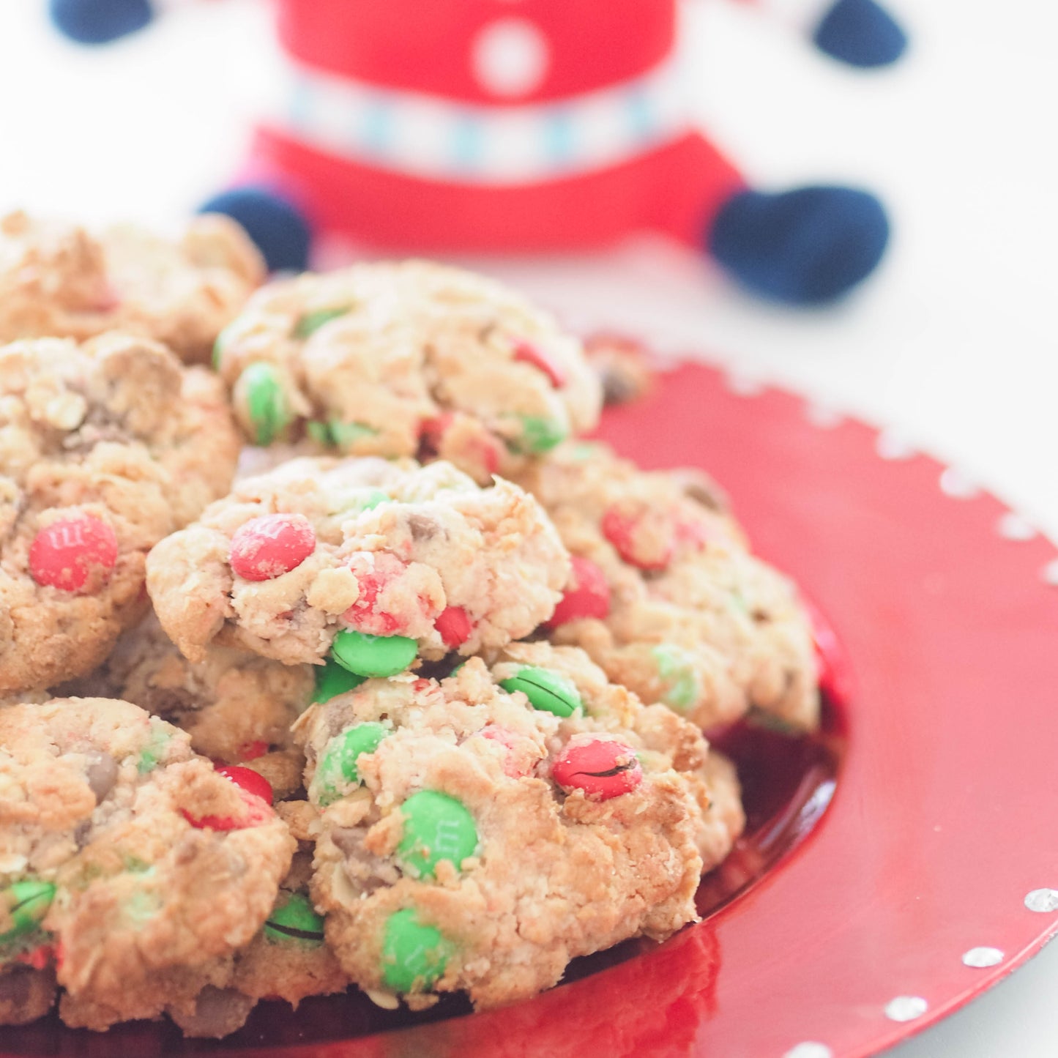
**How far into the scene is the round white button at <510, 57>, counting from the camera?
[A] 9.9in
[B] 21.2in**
B

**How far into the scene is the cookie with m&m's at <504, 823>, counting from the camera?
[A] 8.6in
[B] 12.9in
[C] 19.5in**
B

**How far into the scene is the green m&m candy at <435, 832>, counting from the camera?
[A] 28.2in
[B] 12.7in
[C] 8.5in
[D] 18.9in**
B

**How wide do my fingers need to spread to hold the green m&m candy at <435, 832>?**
0.5in

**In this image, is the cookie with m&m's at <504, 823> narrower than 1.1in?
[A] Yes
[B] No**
B

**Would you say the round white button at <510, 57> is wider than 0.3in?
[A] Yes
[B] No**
A

